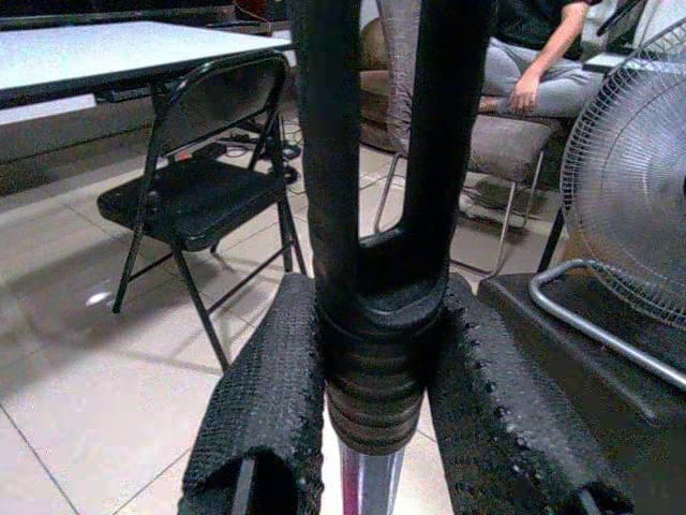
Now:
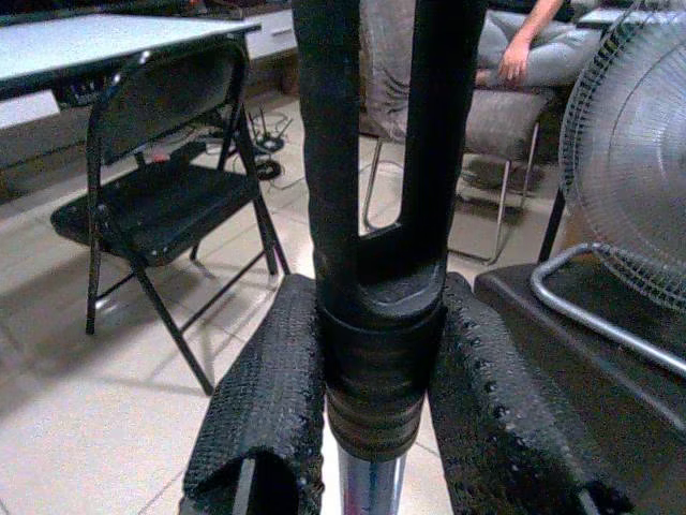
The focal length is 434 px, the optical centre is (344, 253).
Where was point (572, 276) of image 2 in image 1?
[568, 285]
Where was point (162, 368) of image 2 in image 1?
[185, 347]
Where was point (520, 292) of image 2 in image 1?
[519, 296]
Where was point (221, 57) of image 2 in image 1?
[265, 69]
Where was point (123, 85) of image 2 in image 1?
[188, 90]
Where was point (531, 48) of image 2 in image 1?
[541, 81]
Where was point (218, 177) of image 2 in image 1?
[248, 177]
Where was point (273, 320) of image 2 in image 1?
on the gripper
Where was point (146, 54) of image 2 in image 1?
[207, 64]
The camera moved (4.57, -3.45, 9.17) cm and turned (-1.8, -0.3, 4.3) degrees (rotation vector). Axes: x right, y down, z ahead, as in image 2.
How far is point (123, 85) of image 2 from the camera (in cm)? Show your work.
Match in image 1: (188, 90)
Lens distortion: small
Corrected for the turn = (188, 90) rotated by (1.8, 0.3, -4.3) degrees = (176, 87)
Shift in x = 176 - 123 = 53 px
Pixels from centre = 176 - 344 = -168 px
Depth = (focal length × move right - pixels from centre × move ahead) / shift = (434 × 4.57 - (-168) × 9.17) / 53 = (1983.38 - (-1540.56)) / 53 = 3523.94 / 53 = 66.5 cm
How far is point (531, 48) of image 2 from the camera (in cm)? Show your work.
Match in image 1: (541, 81)
Lens distortion: small
Corrected for the turn = (541, 81) rotated by (1.8, 0.3, -4.3) degrees = (532, 50)
Shift in y = 50 - 48 = 2 px, too small to triangulate
Depth ≈ 138.8 cm
